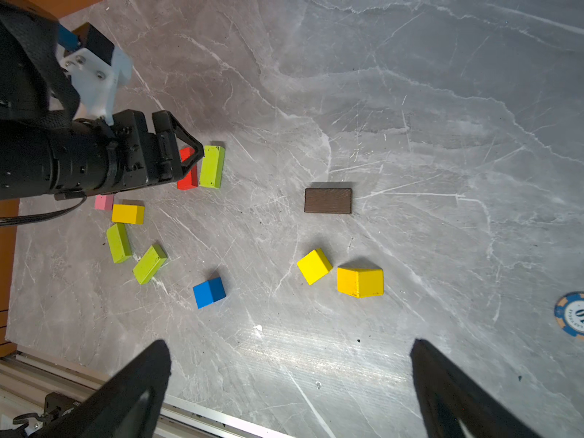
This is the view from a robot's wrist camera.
- Which is the more distant of the surface at <365, 277> and the surface at <96, 174>? Answer in a sentence.
- Checking the surface at <365, 277> against the surface at <96, 174>, the farther from the camera turns out to be the surface at <365, 277>.
- How far apart, point to point, are the surface at <96, 174> and the surface at <313, 400>? Answer in a sentence.
- The real-world distance between the surface at <96, 174> and the surface at <313, 400> is approximately 33.9cm.
- How far from the camera would you say the surface at <566, 51> is? Answer in a sentence.
- The estimated depth of the surface at <566, 51> from the camera is 25.2cm.
- Could you tell me how far apart the surface at <566, 51> and the surface at <443, 40> really are? Answer in a sentence.
- A string stretched from the surface at <566, 51> to the surface at <443, 40> would measure 11.6cm.
